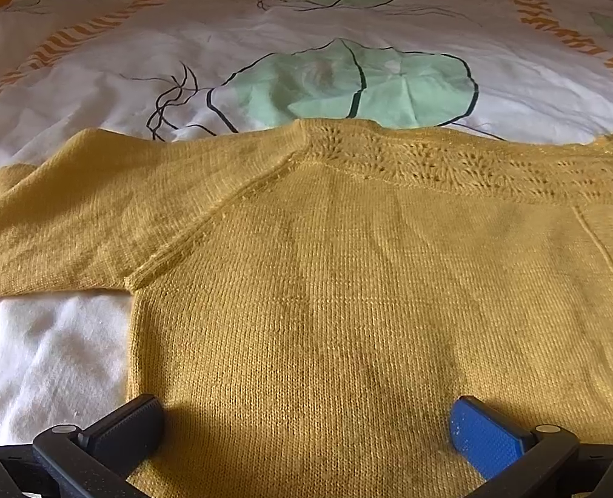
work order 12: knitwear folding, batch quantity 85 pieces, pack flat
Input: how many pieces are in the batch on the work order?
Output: the work order lists 85 pieces.
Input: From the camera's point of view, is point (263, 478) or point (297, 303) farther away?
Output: Point (297, 303).
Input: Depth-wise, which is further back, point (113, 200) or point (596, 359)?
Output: Point (113, 200).
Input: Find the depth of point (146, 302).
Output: ~6.3 in.
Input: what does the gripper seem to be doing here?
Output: it seems to be getting ready to fold or handle a piece of clothing.
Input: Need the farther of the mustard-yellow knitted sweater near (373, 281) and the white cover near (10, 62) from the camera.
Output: The white cover.
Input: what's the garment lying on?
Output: a white printed sheet or cover
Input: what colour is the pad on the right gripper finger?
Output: blue
